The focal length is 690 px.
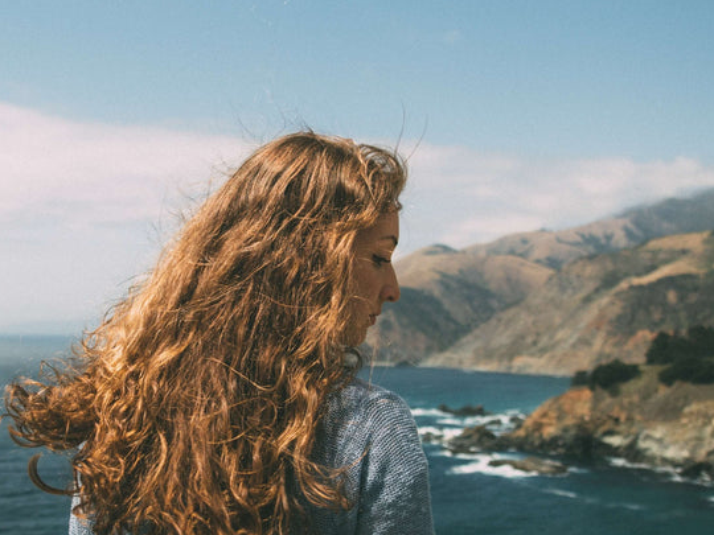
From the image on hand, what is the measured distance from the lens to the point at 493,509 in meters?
38.7

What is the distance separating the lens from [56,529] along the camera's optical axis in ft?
103

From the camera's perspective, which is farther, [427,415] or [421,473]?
[427,415]

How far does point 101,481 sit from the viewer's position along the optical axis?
1.50 metres

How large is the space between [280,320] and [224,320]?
0.14 metres

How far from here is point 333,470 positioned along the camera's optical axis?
1.41 meters

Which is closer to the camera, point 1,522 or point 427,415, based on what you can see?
point 1,522

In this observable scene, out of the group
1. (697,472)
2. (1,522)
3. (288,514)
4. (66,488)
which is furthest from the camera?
(697,472)

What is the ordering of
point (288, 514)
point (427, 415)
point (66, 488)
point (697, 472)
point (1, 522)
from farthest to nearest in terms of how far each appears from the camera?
point (427, 415)
point (697, 472)
point (1, 522)
point (66, 488)
point (288, 514)

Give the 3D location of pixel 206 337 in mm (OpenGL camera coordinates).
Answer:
(-355, -167, -1584)

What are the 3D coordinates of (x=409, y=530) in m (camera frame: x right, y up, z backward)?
(0.09, -0.52, -1.40)

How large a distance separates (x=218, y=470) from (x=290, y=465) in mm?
156

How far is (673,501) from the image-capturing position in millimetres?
40344

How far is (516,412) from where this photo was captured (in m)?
75.7

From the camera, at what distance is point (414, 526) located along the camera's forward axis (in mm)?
1407

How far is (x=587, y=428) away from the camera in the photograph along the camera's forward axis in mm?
54256

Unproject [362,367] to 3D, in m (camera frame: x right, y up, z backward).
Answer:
(0.01, -0.26, -1.78)

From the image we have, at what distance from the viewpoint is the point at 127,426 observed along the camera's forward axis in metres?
1.52

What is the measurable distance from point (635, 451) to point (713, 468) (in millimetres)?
6052

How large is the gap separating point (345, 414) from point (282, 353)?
0.68 ft

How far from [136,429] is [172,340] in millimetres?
228

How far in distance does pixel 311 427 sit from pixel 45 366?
92 cm

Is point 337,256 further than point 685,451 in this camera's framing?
No
